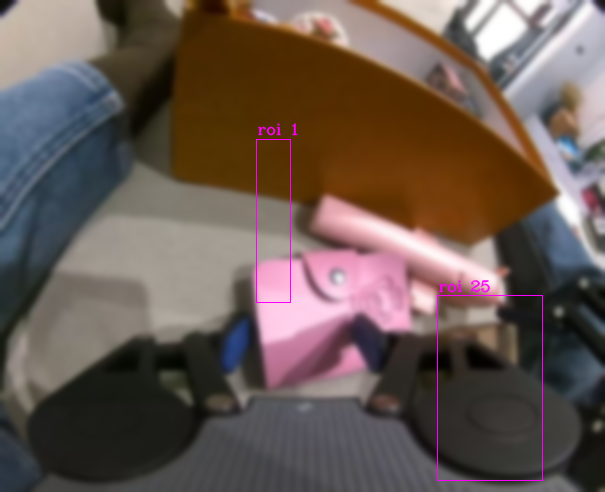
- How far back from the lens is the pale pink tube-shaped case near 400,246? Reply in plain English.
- From the look of it, the pale pink tube-shaped case near 400,246 is 184 mm from the camera.
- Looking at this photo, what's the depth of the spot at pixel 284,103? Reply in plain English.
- From the viewpoint of this photo, the spot at pixel 284,103 is 124 mm away.
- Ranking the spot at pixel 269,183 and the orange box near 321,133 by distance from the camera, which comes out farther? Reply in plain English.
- For the spot at pixel 269,183 versus the orange box near 321,133, the deeper object is the spot at pixel 269,183.
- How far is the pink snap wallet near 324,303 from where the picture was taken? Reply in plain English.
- The depth of the pink snap wallet near 324,303 is 159 mm.
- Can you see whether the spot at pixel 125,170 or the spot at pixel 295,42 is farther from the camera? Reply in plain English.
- Checking the spot at pixel 125,170 against the spot at pixel 295,42, the farther from the camera turns out to be the spot at pixel 125,170.
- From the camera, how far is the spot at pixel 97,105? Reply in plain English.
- The spot at pixel 97,105 has a depth from the camera of 115 mm.
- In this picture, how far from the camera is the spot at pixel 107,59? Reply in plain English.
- The range from the camera to the spot at pixel 107,59 is 140 mm.
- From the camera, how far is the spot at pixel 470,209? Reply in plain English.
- Measured from the camera, the spot at pixel 470,209 is 202 mm away.
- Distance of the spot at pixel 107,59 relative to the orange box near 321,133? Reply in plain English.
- distance from the orange box near 321,133 to the spot at pixel 107,59 is roughly 185 mm
